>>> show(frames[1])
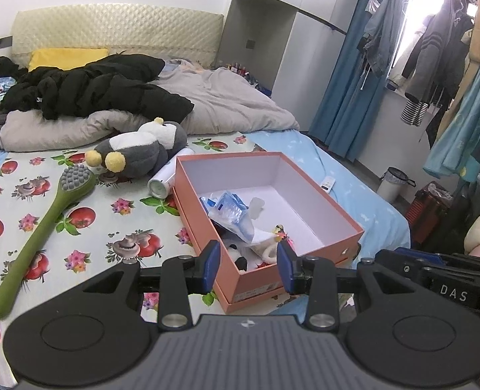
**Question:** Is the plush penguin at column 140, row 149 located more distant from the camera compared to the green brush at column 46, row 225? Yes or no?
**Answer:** yes

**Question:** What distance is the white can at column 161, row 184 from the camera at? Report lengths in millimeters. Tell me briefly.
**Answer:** Looks like 593 millimetres.

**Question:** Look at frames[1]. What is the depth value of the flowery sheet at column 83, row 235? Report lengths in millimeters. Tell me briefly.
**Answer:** About 460 millimetres from the camera.

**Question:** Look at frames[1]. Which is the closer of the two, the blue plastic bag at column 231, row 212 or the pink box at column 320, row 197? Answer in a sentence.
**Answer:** The nearer one is the blue plastic bag.

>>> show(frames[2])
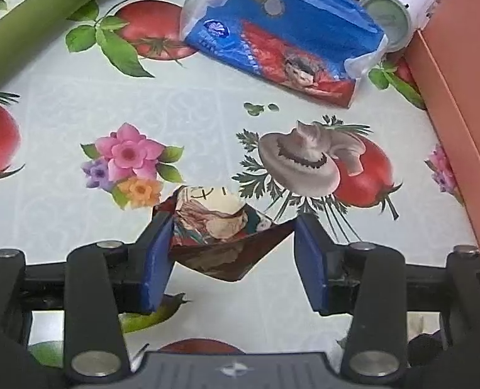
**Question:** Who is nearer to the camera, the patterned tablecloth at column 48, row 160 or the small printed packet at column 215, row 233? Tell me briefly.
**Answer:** The small printed packet, I think.

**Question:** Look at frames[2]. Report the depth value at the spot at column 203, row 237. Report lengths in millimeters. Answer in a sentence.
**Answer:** Its depth is about 154 millimetres.

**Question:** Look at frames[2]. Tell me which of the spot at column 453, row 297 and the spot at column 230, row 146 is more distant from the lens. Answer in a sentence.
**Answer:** It's the spot at column 230, row 146.

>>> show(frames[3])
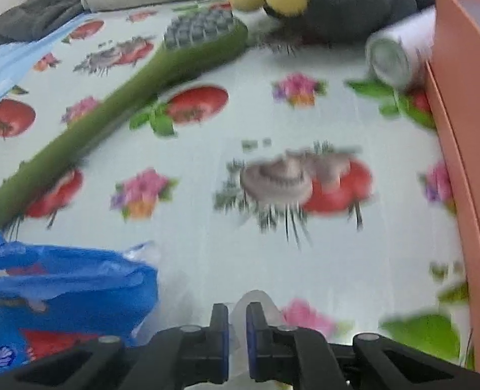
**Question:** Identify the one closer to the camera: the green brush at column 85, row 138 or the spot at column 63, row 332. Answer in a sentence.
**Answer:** The spot at column 63, row 332 is the nearer one.

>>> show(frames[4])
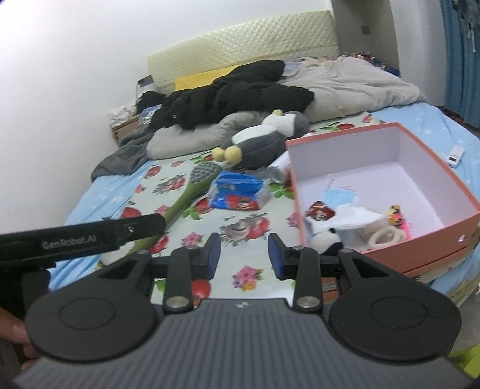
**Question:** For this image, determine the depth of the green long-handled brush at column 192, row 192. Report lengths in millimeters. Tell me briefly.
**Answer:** Roughly 631 millimetres.

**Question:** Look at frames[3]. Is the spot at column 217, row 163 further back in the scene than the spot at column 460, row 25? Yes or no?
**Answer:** yes

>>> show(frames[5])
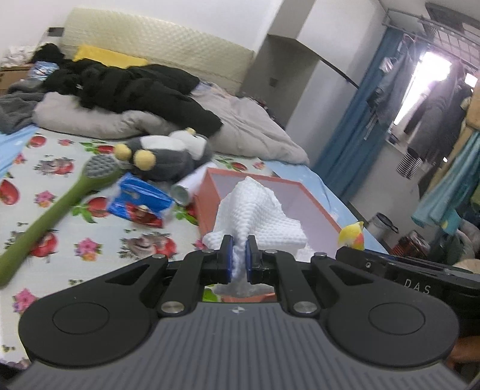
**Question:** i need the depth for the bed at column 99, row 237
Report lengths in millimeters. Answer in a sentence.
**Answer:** The camera is 380 millimetres from the bed at column 99, row 237.

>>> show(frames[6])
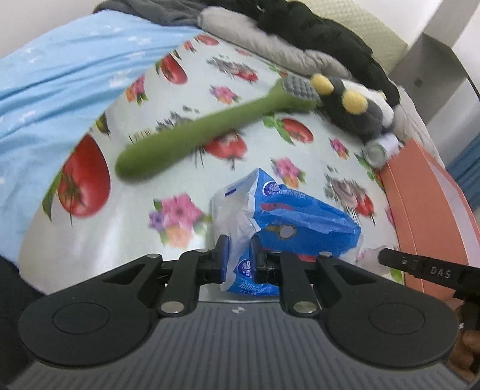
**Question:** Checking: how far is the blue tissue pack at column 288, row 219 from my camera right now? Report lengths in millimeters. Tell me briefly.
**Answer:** 170 millimetres or so.

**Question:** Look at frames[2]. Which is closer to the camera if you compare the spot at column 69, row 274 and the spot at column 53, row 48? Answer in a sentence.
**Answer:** I'd say the spot at column 69, row 274.

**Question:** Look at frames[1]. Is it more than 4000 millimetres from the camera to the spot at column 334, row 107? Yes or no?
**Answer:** no

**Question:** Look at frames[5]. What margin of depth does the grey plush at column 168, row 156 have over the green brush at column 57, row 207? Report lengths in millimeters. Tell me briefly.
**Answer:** Just about 194 millimetres.

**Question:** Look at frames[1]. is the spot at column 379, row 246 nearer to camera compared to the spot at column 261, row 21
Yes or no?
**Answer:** yes

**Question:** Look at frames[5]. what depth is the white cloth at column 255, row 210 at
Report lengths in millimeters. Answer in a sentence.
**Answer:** Its depth is about 171 millimetres.

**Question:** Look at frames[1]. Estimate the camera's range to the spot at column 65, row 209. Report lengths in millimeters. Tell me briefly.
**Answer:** Roughly 500 millimetres from the viewpoint.

